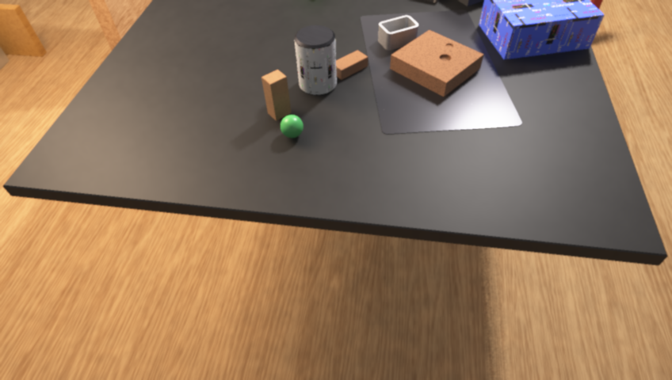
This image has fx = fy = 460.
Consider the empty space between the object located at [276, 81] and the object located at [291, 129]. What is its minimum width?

3.0 cm

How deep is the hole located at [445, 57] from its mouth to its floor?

0.7 cm

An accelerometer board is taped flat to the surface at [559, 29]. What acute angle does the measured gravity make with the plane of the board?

0°

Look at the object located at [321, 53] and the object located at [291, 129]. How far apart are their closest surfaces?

9.2 cm

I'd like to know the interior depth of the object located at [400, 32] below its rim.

3.4 cm

